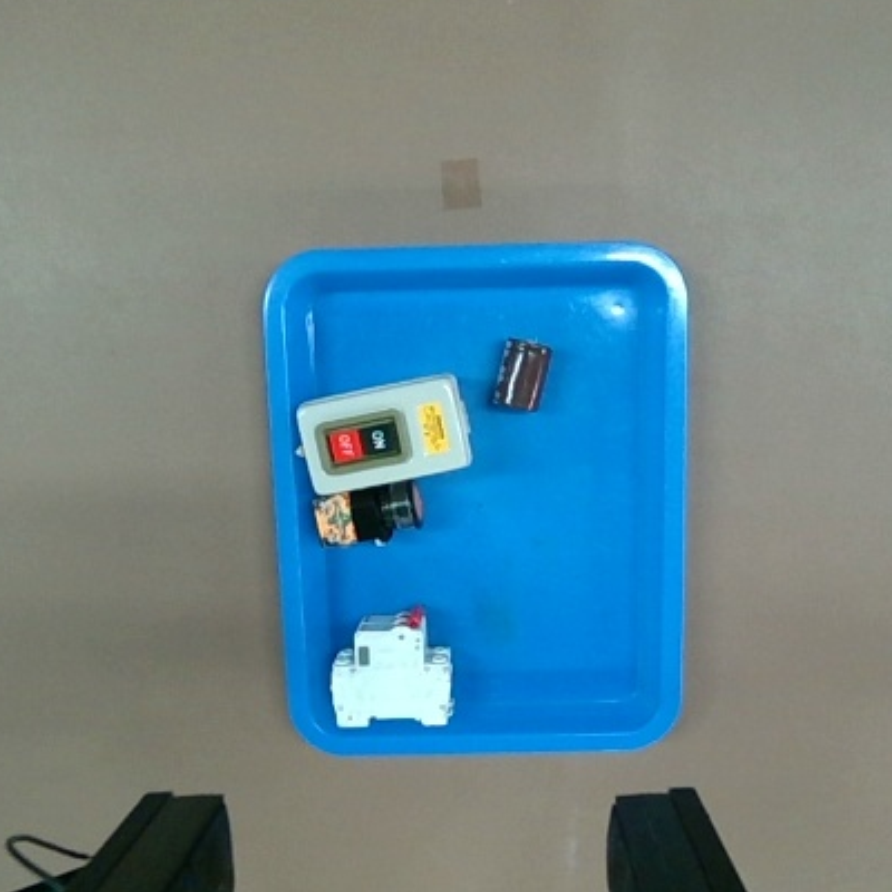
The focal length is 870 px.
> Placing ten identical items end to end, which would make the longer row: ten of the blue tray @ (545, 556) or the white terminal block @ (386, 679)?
The blue tray
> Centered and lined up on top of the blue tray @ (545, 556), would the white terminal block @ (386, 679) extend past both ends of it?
No
